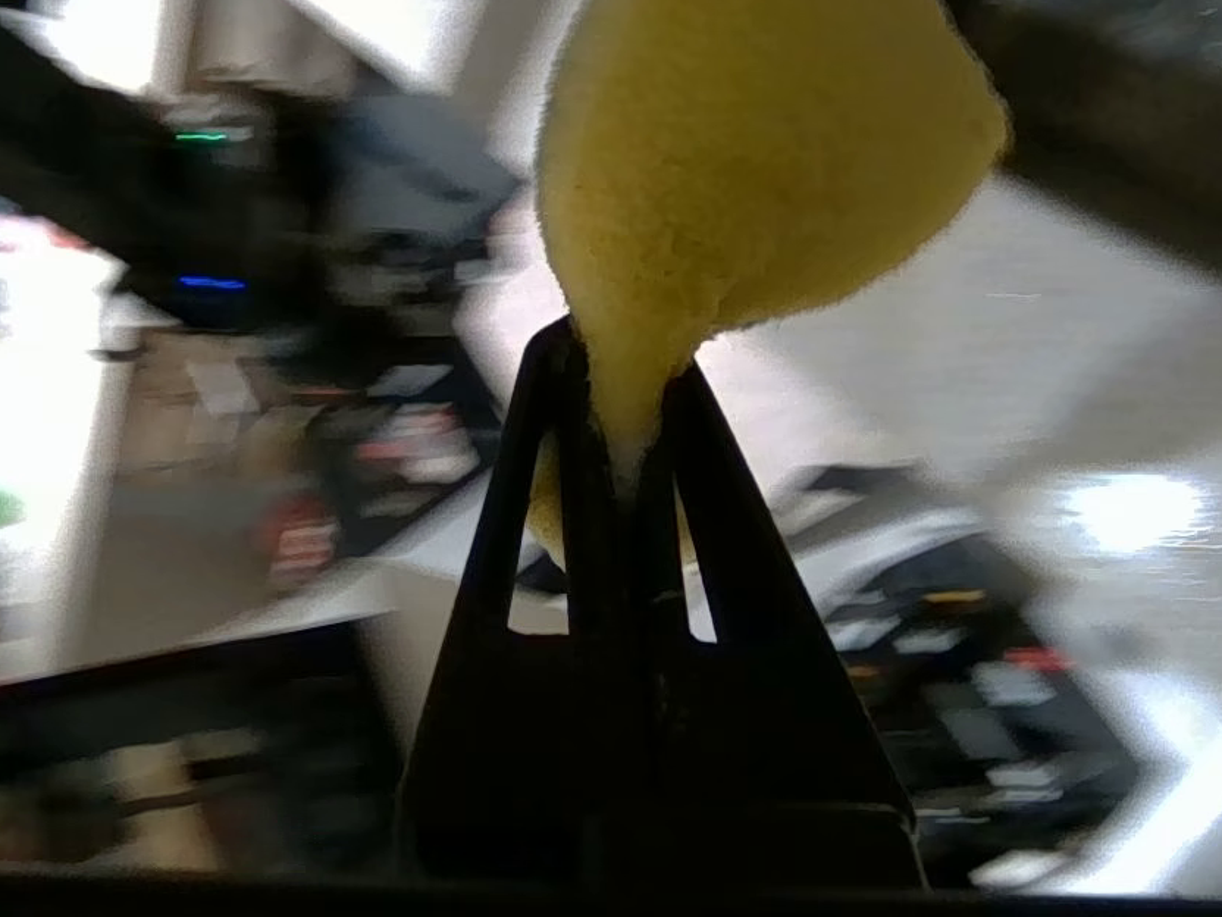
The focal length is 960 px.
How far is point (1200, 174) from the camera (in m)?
0.437
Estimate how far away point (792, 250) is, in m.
0.106
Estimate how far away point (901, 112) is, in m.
0.112
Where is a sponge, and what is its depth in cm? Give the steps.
Location: (777, 132)
Endpoints: (584, 4), (829, 303)
Size in the image = sqrt((829 - 584)^2 + (303 - 4)^2) = 387 px
Real size ≈ 4.4 cm
Distance from the camera = focal length * real size / size in the image = 960 * 4.4 / 387 = 10.9 cm
